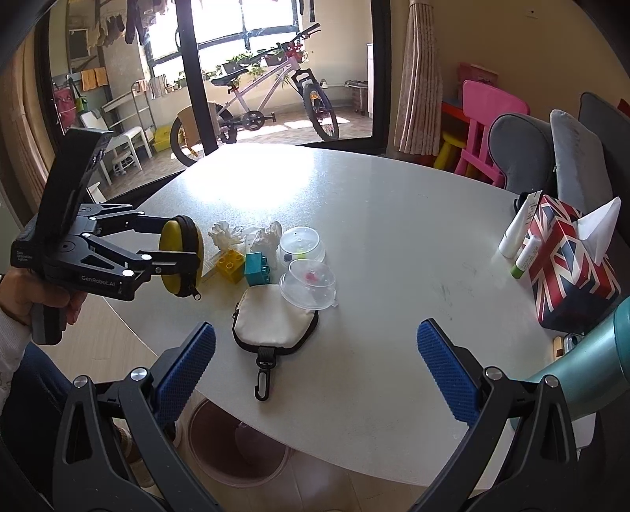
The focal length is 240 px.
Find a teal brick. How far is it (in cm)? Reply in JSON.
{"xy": [258, 268], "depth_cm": 25.6}
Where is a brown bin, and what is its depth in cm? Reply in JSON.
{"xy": [232, 445], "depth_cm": 45.1}
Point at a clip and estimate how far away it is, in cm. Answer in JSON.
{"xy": [263, 377], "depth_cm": 20.0}
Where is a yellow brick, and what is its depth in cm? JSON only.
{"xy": [232, 264], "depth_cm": 27.3}
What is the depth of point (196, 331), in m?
0.093
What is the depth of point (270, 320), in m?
0.226
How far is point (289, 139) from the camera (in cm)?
181.6
